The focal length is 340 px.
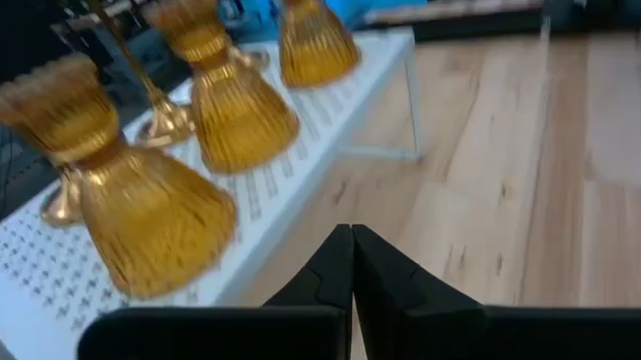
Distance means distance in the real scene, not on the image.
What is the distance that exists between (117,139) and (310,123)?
0.391 feet

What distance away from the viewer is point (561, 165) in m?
0.320

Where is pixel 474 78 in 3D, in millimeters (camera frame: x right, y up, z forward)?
(221, 145, 478)

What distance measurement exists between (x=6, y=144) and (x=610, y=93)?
10.975ft

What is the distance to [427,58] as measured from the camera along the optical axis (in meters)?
0.571

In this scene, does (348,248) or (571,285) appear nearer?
(348,248)

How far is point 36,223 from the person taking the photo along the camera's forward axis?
9.31 inches

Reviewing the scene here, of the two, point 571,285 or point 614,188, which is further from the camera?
point 614,188

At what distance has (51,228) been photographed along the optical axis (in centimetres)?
22.6

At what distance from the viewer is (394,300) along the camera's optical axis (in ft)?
0.203

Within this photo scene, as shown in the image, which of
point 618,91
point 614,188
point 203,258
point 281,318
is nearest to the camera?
point 281,318

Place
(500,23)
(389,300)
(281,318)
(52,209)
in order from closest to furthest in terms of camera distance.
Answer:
(281,318) → (389,300) → (52,209) → (500,23)

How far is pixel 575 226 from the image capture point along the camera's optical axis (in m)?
0.270

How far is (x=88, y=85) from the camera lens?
139mm

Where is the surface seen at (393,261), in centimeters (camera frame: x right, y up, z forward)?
(1.7, -1.9, 7.7)

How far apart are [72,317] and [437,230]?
27.1 centimetres

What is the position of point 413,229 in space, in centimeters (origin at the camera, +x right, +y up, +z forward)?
(8.8, -4.7, 31.5)

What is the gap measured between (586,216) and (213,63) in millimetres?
310

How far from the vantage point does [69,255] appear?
201 mm

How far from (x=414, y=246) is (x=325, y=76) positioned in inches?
6.57

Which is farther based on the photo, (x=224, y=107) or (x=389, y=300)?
(x=224, y=107)

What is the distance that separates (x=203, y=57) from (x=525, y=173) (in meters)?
0.307

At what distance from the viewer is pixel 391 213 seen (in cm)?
33.8
